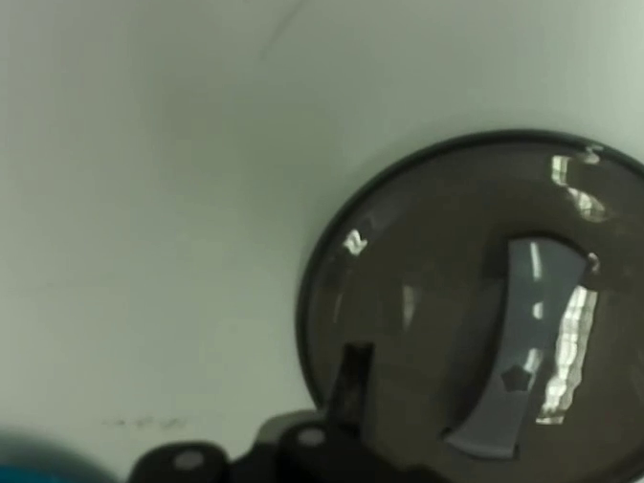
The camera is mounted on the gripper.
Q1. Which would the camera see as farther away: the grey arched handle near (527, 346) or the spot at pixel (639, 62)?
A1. The grey arched handle near (527, 346).

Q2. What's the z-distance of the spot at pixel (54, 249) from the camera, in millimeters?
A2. Its depth is about 198 mm.

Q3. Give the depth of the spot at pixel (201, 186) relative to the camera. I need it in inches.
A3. 7.2 in from the camera.

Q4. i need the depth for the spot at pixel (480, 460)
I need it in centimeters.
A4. I'd say 19.7 cm.

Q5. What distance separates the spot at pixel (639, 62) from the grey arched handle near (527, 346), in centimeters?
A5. That's roughly 7.7 cm.

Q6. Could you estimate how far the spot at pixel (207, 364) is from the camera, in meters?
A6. Estimated at 0.203 m.

